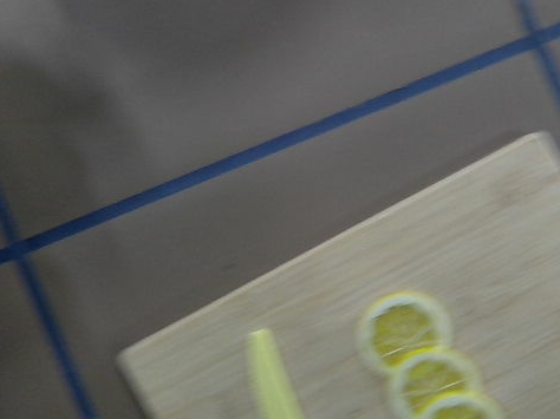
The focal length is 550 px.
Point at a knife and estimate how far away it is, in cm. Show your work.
Location: (280, 414)
Endpoints: (257, 406), (292, 392)
Size in pixels = sqrt((292 - 257)^2 + (406 - 392)^2) = 38 px
True size: about 2.6 cm
Depth = focal length * true size / size in pixels = 550 * 2.6 / 38 = 37.6 cm
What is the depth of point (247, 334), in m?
0.378
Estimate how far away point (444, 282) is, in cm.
37.2
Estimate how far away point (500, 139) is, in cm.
38.5
